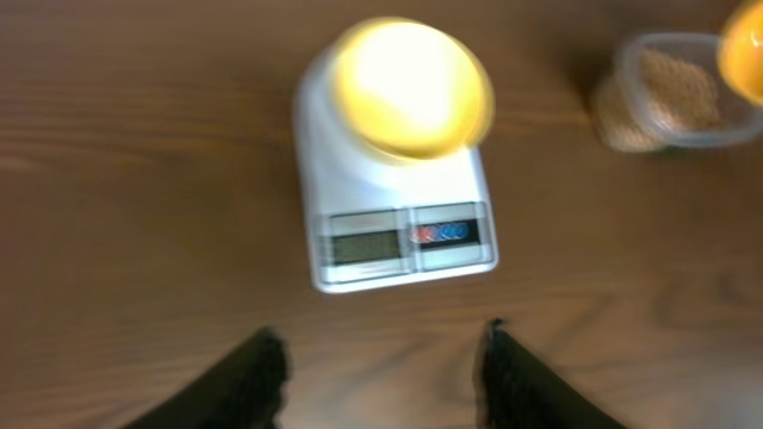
Along where the gripper points, the separation between its tips and the scale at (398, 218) is 22 cm.
For alignment with the scale, the direction of travel is right.
